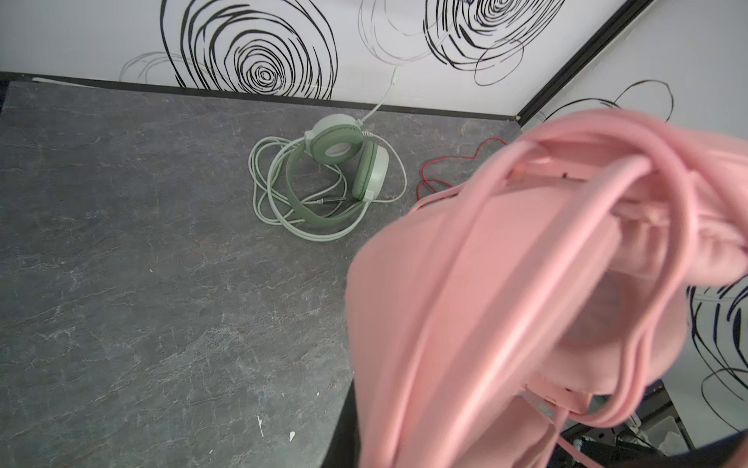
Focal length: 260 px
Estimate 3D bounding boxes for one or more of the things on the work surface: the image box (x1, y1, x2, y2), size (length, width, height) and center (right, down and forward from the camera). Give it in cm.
1. green headphones: [286, 114, 389, 227], [15.9, 15.5, 10.2], [-7.1, -9.9, 47.4] cm

